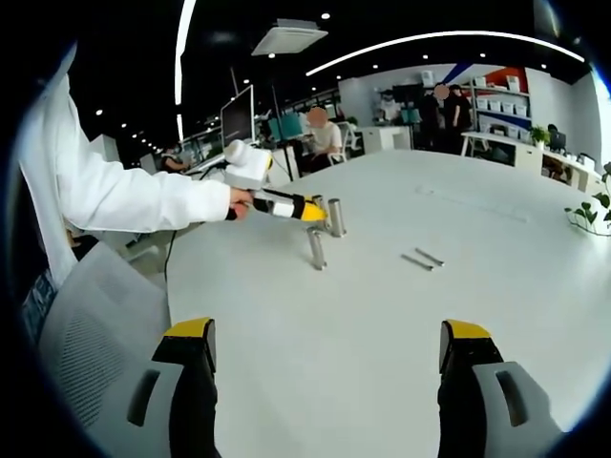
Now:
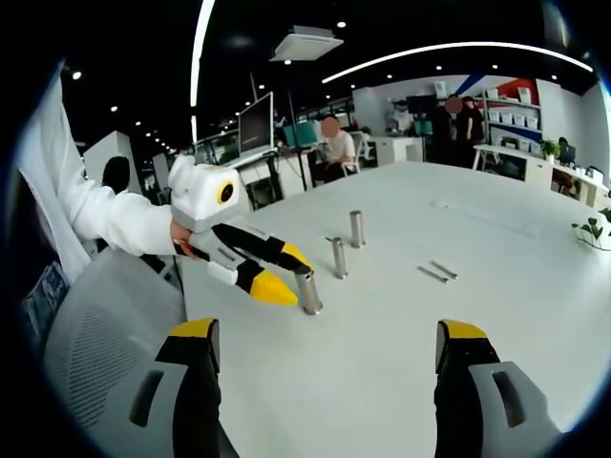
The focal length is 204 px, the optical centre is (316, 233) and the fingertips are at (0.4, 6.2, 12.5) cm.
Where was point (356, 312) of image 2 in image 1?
[337, 304]
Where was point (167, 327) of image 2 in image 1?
[152, 327]
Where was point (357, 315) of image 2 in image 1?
[339, 307]
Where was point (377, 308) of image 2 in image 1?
[359, 299]
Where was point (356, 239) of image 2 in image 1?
[336, 228]
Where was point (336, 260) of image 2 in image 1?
[313, 251]
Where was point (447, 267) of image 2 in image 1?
[432, 254]
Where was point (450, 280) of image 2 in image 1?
[435, 267]
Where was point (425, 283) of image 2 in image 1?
[409, 271]
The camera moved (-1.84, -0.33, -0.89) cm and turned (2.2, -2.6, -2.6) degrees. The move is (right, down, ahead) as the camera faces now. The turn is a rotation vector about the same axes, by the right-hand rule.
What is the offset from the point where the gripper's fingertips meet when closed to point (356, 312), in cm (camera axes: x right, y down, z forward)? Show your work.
In image 1: (337, 304)
Lens distortion: too large to triangulate
Estimated depth ≈ 22.7 cm
Right of the camera ≈ 4.7 cm
Down from the camera ≈ 9.4 cm
From the fingertips = (right, down, depth) − fingertips = (4.7, 9.4, 22.7) − (0.4, 6.2, 12.5) = (4.3, 3.2, 10.2) cm
Between the fingers? no
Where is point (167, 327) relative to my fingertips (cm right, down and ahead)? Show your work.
In image 1: (152, 327)
Lens distortion: too large to triangulate
Estimated depth ≈ 21.7 cm
Right of the camera ≈ -22.2 cm
Down from the camera ≈ 14.0 cm
From the fingertips = (right, down, depth) − fingertips = (-22.2, 14.0, 21.7) − (0.4, 6.2, 12.5) = (-22.6, 7.8, 9.2) cm
Between the fingers? no
